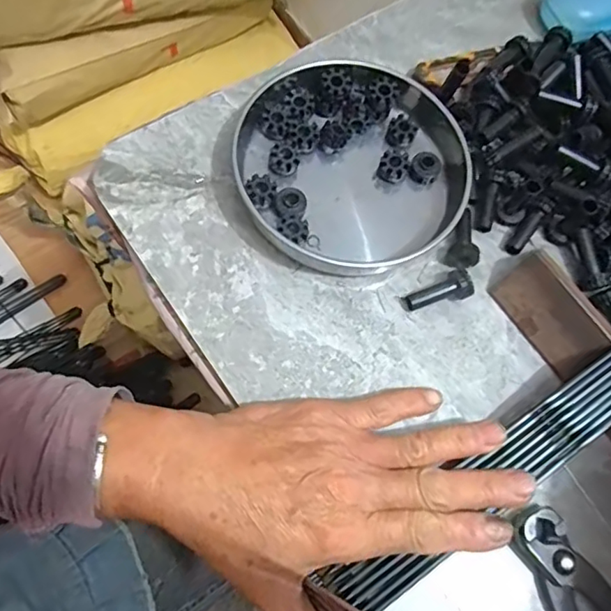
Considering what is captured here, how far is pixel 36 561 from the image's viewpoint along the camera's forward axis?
0.437 m

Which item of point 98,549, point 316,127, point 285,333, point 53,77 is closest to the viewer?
point 285,333

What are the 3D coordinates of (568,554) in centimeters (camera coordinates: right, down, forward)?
(13.1, 12.4, 27.2)

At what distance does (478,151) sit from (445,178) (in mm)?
26

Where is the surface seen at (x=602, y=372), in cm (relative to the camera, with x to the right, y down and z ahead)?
(15.8, 3.6, 29.1)

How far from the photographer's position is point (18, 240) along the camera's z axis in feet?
3.762

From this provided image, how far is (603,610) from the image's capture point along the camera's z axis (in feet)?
0.887

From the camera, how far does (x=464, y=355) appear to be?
317mm

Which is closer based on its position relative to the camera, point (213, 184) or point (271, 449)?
point (271, 449)

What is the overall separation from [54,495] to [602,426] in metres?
0.269

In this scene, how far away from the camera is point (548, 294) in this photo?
314 mm

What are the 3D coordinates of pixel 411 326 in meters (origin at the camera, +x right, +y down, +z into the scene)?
(0.062, 0.012, 0.320)

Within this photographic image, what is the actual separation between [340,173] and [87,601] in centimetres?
38.5

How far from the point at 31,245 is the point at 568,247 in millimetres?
1099

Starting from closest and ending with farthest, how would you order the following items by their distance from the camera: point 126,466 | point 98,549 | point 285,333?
point 126,466 → point 285,333 → point 98,549

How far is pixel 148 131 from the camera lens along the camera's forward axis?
0.345 metres

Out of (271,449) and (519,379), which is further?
(519,379)

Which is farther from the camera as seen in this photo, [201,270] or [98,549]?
[98,549]

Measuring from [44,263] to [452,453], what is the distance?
1.078m

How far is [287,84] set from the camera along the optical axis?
353 millimetres

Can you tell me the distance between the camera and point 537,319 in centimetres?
31.9

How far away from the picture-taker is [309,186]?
13.69 inches

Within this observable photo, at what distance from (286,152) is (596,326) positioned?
0.677 ft
